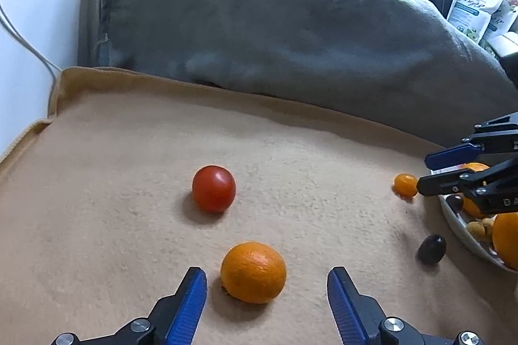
Operator: Give me the width of the tomato, please. (Unit: mm) Number only.
Robot: 30
Operator: Given the plate and the tomato, return the one farther from the camera.
Robot: plate
Operator: Camera-to-orange range, in mm? Number only.
Robot: 133
